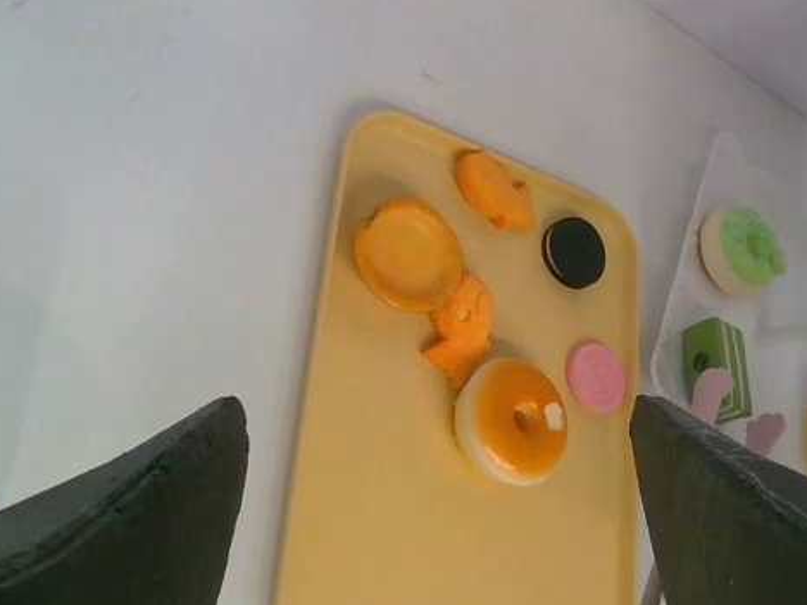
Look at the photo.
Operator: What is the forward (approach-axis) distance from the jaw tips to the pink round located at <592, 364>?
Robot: 199 mm
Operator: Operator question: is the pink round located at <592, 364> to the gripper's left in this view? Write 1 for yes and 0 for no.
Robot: 0
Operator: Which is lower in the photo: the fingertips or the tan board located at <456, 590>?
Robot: The tan board located at <456, 590>
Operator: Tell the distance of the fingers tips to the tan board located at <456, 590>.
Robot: 265 mm
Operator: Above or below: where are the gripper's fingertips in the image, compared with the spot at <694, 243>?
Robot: Below
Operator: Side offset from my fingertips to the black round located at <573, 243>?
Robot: Right by 85 mm
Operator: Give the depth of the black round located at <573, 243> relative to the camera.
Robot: 481 mm
